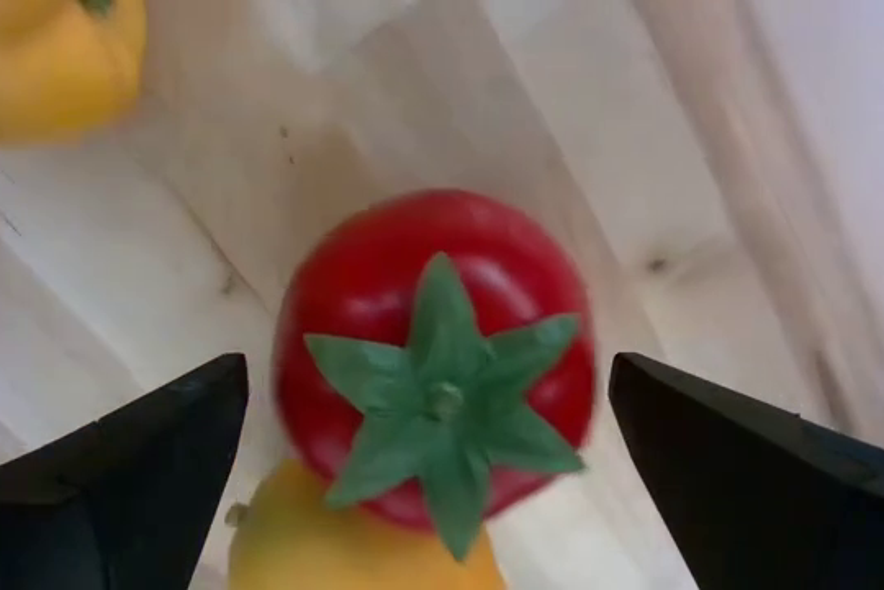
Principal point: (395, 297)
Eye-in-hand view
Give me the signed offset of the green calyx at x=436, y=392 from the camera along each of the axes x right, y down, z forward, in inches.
(0.3, 0.7, 3.6)
